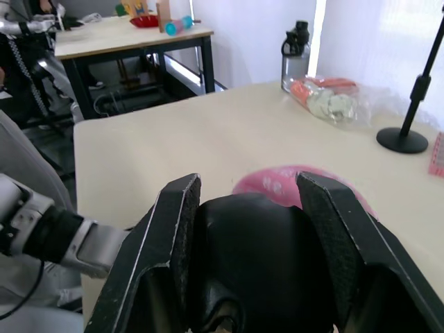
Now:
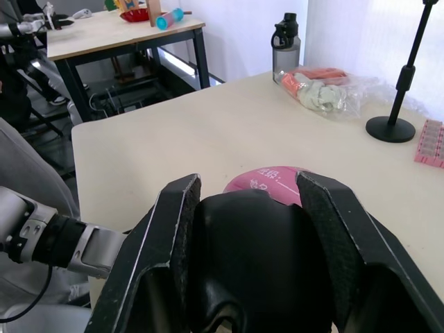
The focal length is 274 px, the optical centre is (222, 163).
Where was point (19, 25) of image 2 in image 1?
[28, 24]
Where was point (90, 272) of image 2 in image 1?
[85, 270]
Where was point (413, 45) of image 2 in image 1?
[430, 55]
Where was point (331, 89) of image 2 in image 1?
[342, 98]
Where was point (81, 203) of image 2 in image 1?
[79, 202]
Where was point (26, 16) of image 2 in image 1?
[37, 16]
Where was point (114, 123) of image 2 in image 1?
[117, 122]
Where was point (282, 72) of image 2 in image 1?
[291, 80]
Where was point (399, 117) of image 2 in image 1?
[412, 129]
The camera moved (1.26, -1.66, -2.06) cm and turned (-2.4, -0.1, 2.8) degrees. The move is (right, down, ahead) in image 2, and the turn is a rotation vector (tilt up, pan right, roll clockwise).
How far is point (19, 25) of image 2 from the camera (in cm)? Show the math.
In image 1: (28, 24)
Lens distortion: small
Corrected for the turn = (28, 24) rotated by (2.4, 0.1, -2.8) degrees = (18, 19)
Shift in y = 19 - 25 = -6 px, too small to triangulate
Depth by eye: about 139.5 cm
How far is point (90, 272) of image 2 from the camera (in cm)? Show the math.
In image 1: (85, 270)
Lens distortion: small
Corrected for the turn = (85, 270) rotated by (2.4, 0.1, -2.8) degrees = (93, 263)
Shift in y = 263 - 272 = -9 px, too small to triangulate
Depth by eye: about 33.4 cm
